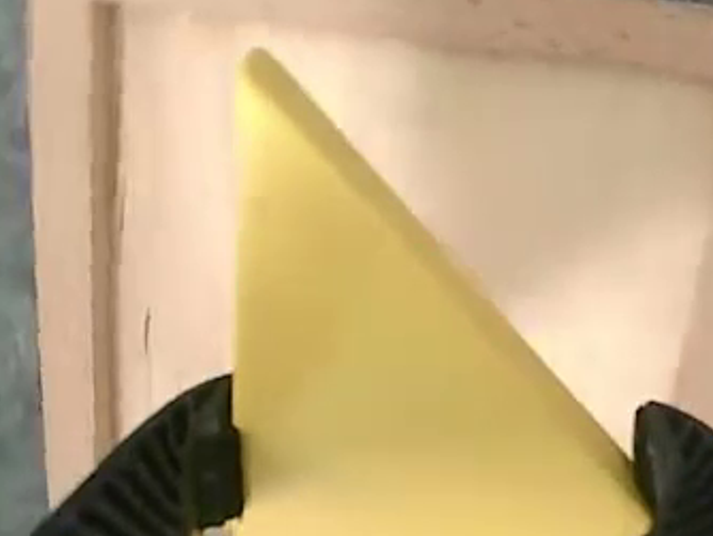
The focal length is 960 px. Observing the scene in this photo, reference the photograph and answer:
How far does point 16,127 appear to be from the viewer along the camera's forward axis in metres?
0.167

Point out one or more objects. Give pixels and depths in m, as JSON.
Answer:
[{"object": "large yellow triangle", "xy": [387, 436], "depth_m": 0.109}, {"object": "square wooden tray", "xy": [428, 11], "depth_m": 0.143}]

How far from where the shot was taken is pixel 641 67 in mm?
146

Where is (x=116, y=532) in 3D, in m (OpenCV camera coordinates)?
(-0.023, 0.026, 0.096)

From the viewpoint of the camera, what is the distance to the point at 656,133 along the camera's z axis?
150mm

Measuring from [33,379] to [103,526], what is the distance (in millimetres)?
94

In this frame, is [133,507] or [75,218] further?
[75,218]

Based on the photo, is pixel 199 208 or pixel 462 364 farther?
pixel 199 208

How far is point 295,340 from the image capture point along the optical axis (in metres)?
0.106

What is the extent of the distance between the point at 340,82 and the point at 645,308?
63 mm

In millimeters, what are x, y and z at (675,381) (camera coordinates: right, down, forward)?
(55, 20, 163)

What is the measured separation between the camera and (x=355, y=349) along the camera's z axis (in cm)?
10.5

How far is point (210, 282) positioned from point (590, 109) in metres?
0.071

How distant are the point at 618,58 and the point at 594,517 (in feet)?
0.228

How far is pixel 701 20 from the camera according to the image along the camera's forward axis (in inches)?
5.42

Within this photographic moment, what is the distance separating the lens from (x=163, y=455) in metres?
0.107

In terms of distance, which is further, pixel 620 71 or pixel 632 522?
pixel 620 71

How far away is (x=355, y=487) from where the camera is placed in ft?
0.371
